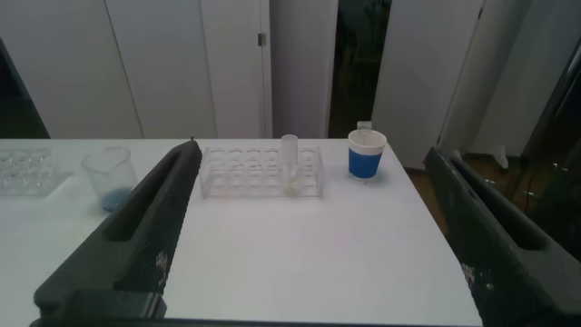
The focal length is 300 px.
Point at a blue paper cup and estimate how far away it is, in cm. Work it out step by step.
Position in the image: (368, 141)
Endpoints: (367, 130), (367, 178)
Size in pixels = 178 - 130 = 48 px
Real size ≈ 10.1 cm
Distance from the camera = focal length × real size / size in pixels = 300 × 10.1 / 48 = 63.1 cm
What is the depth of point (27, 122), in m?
2.75
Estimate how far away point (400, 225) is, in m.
0.52
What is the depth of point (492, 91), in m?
1.76
